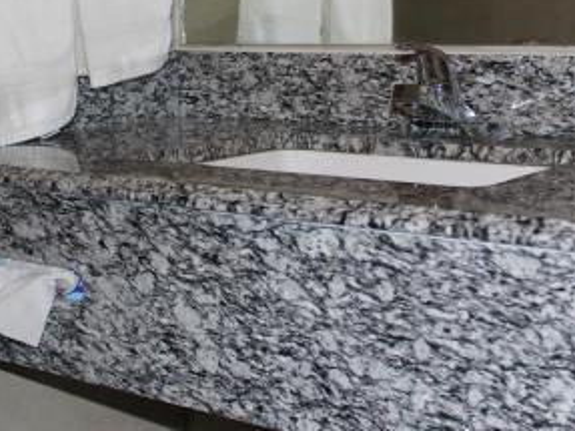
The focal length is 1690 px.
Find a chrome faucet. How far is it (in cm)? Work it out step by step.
Position in the image: (431, 93)
Edge pixels: (409, 43), (447, 129)
Span in pixels = sqrt((447 - 409)^2 + (129 - 43)^2) = 94 px
Actual span: about 14.6 cm
Distance from the camera = focal length * actual span / span in pixels = 1690 * 14.6 / 94 = 262.5 cm
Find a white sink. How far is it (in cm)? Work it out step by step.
Position in the image: (381, 167)
Edge pixels: (205, 163), (541, 171)
Span in pixels = sqrt((541 - 205)^2 + (171 - 163)^2) = 336 px
Actual span: about 51.3 cm
Distance from the camera = focal length * actual span / span in pixels = 1690 * 51.3 / 336 = 258.0 cm
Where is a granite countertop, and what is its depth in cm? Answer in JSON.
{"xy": [509, 211], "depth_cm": 195.8}
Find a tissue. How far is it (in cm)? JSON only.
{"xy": [15, 297], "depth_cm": 233.5}
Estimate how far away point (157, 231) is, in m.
2.197
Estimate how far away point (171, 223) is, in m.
2.182
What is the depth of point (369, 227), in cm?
201.1
